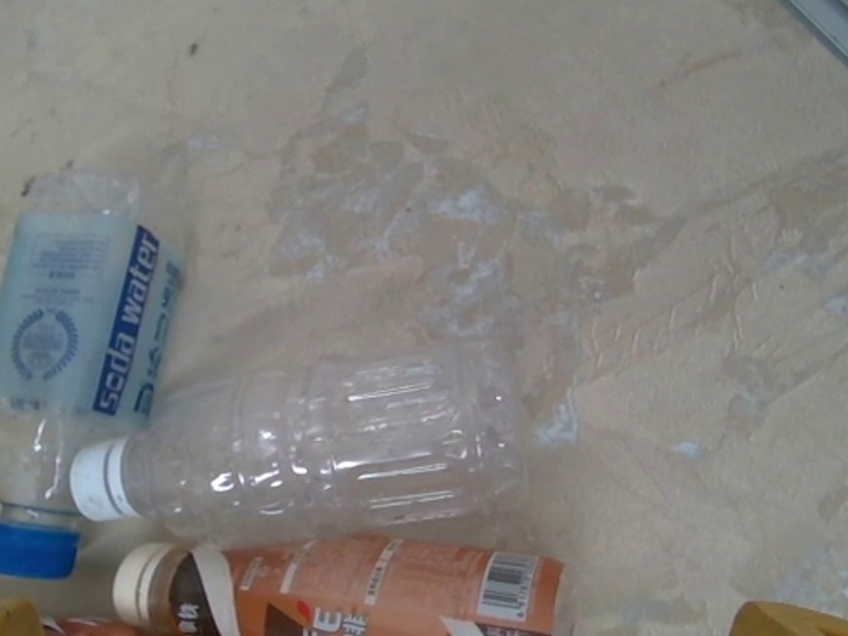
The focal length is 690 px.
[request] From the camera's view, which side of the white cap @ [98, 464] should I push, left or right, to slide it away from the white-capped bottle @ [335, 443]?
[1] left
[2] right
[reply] [2] right
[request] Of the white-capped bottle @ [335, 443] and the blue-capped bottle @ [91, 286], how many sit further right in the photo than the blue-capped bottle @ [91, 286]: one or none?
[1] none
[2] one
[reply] [2] one
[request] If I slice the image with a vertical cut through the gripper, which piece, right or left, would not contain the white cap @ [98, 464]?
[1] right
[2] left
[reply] [1] right
